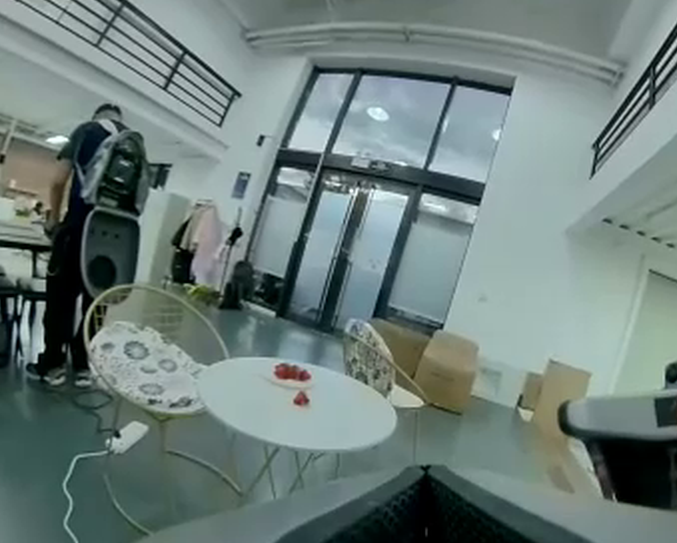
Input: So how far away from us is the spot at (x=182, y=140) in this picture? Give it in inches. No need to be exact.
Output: roughly 192 in
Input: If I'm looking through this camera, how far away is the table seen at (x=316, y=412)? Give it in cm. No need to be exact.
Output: roughly 65 cm
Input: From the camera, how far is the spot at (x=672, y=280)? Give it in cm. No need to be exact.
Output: roughly 247 cm
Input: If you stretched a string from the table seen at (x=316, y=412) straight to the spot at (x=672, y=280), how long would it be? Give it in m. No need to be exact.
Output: roughly 4.73 m
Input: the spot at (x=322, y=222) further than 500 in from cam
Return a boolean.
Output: false
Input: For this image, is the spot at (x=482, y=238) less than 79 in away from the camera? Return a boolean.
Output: false
